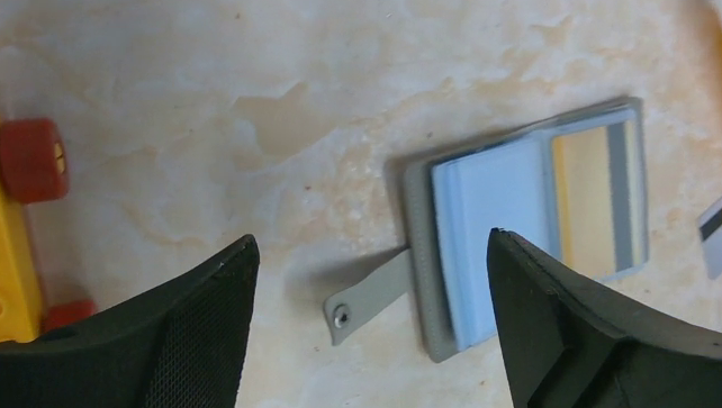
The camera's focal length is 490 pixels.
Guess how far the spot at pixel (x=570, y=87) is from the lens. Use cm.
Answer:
25.5 cm
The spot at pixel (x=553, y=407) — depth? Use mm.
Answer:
94 mm
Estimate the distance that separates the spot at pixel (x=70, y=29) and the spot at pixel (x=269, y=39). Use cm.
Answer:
6.8 cm
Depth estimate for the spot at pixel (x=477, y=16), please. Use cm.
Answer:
22.5 cm
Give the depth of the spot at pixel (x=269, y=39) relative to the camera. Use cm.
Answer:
19.2 cm
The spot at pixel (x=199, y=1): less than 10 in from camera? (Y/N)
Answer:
Y
